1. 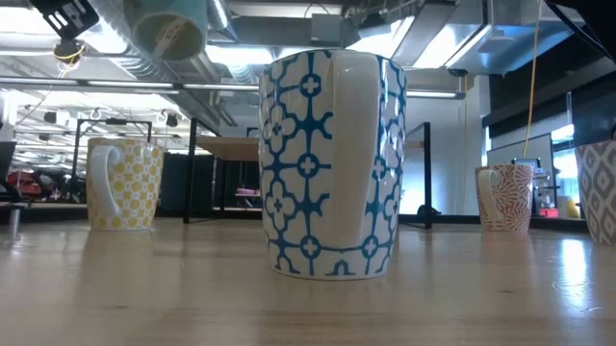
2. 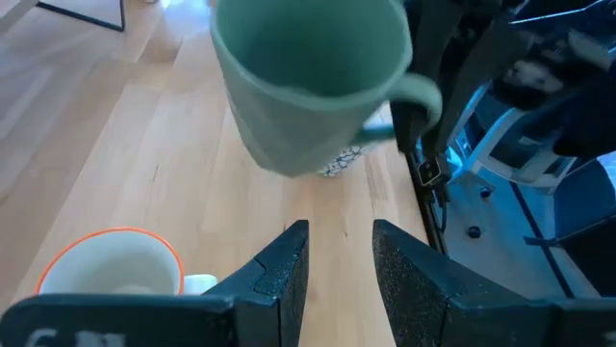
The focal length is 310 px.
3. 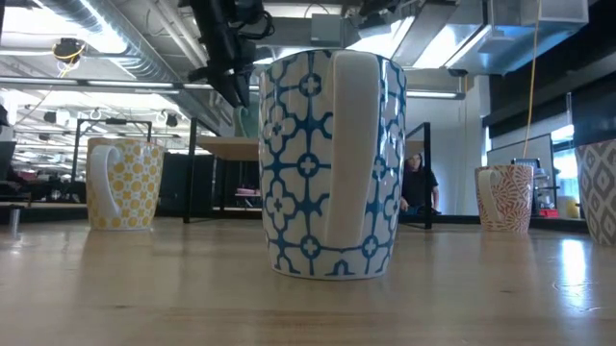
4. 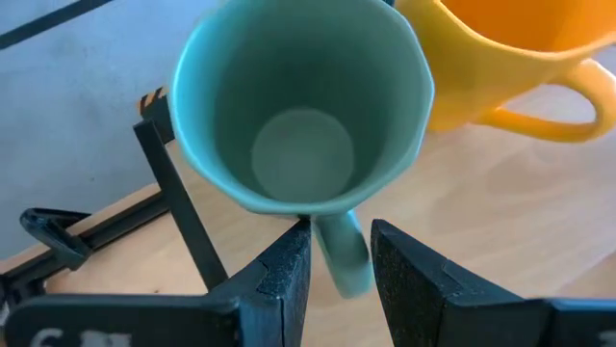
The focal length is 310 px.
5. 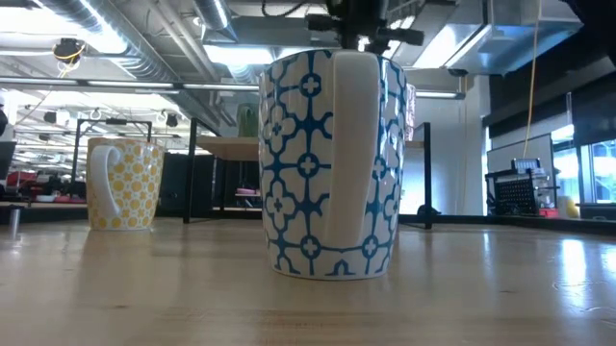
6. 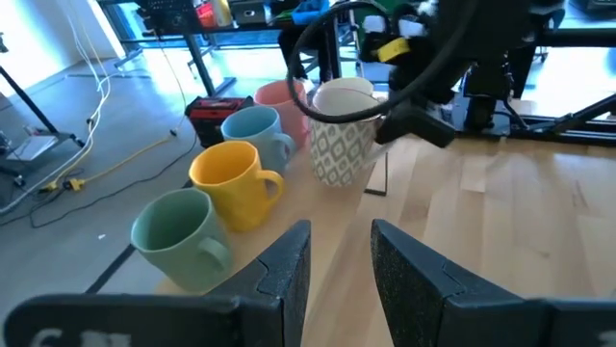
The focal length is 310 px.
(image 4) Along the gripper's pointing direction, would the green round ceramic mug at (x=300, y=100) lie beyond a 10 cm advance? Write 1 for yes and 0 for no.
0
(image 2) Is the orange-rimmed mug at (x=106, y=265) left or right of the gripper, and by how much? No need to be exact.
17 cm left
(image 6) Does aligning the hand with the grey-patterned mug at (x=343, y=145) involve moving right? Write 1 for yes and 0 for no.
1
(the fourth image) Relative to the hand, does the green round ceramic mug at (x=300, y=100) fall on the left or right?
left
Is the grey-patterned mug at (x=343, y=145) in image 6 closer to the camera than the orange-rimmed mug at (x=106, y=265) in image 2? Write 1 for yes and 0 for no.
0
